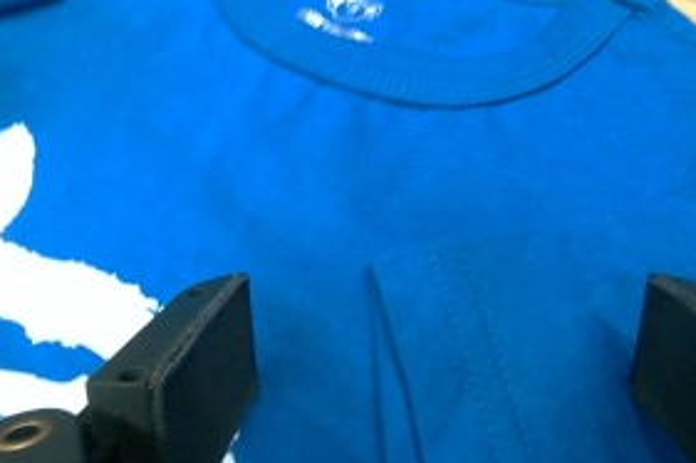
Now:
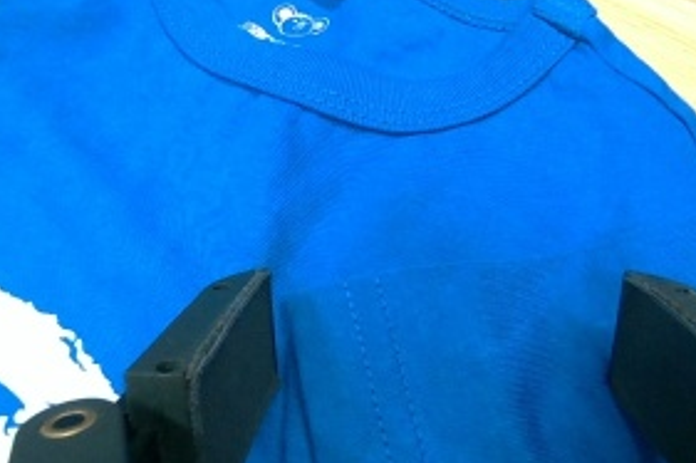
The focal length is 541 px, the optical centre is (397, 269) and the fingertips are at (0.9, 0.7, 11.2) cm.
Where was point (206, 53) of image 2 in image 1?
[266, 41]
